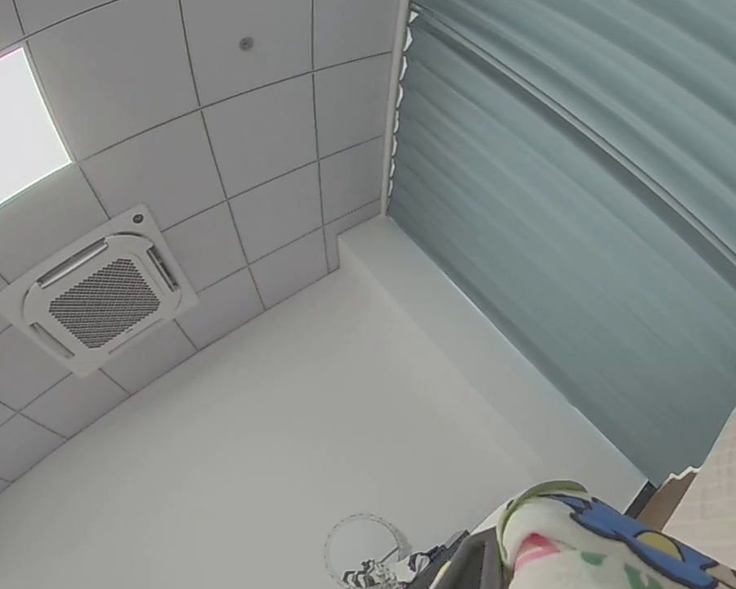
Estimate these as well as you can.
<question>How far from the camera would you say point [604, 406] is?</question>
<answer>Its depth is about 2.287m.</answer>
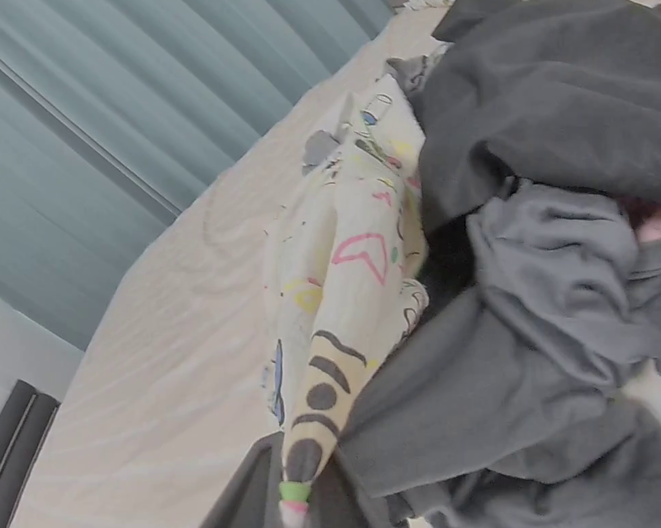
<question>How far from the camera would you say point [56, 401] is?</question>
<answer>Its depth is about 1.941m.</answer>
